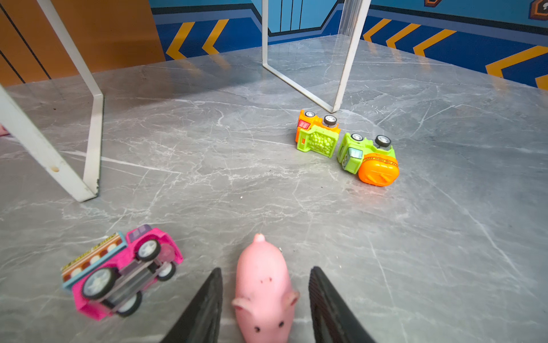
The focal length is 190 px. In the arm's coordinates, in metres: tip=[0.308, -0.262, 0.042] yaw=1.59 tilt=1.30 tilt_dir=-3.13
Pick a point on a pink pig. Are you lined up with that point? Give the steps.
Pink pig: at (264, 296)
Where the gripper would land, going straight down: (265, 282)
Error right in the picture ≈ 0.000 m
Error up in the picture ≈ -0.006 m
Picture right, in the arm's axes = (cos(yaw), sin(yaw)) = (cos(1.59), sin(1.59)) = (-0.019, 1.000)
Picture up, in the arm's axes = (-sin(yaw), cos(yaw)) = (-1.000, -0.019)
Move = error right * picture right + error up * picture up = 0.000 * (-0.019, 1.000) + (-0.006) * (-1.000, -0.019) = (0.006, 0.000) m
Target = tip + move = (0.308, -0.262) + (0.006, 0.000) = (0.314, -0.262) m
Length of the move = sqrt(0.006^2 + 0.000^2) = 0.006 m
Lined up (within 0.02 m)? 0.006 < 0.02, so yes
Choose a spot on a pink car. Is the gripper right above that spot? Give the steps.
Pink car: at (119, 276)
Where the gripper would land, going straight down: (265, 282)
Error right in the picture ≈ -0.075 m
Error up in the picture ≈ 0.003 m
Picture right, in the arm's axes = (cos(yaw), sin(yaw)) = (cos(1.59), sin(1.59)) = (-0.019, 1.000)
Picture up, in the arm's axes = (-sin(yaw), cos(yaw)) = (-1.000, -0.019)
Move = error right * picture right + error up * picture up = -0.075 * (-0.019, 1.000) + 0.003 * (-1.000, -0.019) = (-0.002, -0.075) m
Target = tip + move = (0.308, -0.262) + (-0.002, -0.075) = (0.306, -0.337) m
Length of the move = sqrt((-0.002)^2 + (-0.075)^2) = 0.075 m
Lined up (within 0.02 m)? 0.075 >= 0.02, so no
